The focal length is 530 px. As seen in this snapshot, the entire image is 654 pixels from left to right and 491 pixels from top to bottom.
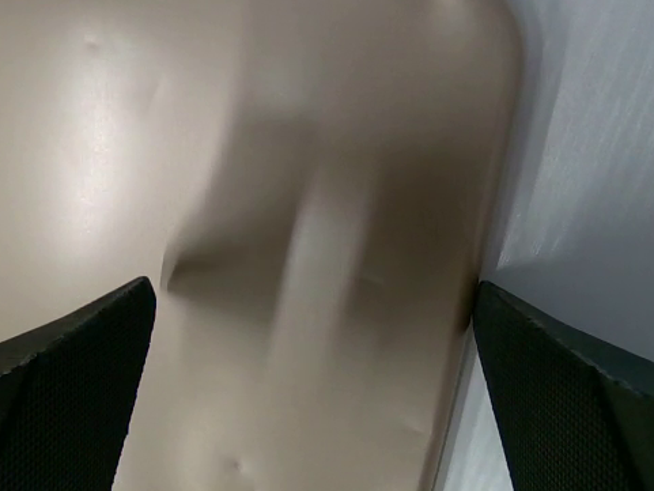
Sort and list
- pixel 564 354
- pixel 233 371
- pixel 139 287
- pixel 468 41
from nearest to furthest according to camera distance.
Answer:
pixel 564 354
pixel 468 41
pixel 139 287
pixel 233 371

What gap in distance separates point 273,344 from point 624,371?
94mm

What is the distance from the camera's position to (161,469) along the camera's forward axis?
17.8 cm

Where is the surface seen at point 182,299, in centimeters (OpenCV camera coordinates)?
(-4.3, 1.6, 15.7)

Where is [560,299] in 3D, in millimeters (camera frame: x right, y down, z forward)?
(58, 13, 133)

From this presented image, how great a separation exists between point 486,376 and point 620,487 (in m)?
0.066

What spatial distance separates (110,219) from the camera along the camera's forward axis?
154 millimetres

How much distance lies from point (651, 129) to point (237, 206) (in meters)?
0.099

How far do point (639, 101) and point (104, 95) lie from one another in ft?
0.432

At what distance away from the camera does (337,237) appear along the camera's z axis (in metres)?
0.140

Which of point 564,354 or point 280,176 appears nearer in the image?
point 564,354

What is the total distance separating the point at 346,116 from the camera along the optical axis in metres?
0.129

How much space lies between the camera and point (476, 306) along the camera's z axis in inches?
5.86

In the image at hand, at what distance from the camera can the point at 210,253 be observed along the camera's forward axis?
0.490 feet

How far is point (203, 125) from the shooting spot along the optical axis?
138 millimetres

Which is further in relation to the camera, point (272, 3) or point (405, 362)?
point (405, 362)

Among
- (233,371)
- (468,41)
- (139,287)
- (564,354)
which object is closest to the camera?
(564,354)

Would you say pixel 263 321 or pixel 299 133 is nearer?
pixel 299 133

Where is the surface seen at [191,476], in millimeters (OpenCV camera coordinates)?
(-45, 76, 177)

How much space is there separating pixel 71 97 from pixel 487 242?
122 mm

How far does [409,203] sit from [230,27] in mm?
62

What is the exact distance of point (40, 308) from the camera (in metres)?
0.169

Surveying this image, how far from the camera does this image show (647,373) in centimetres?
8.7
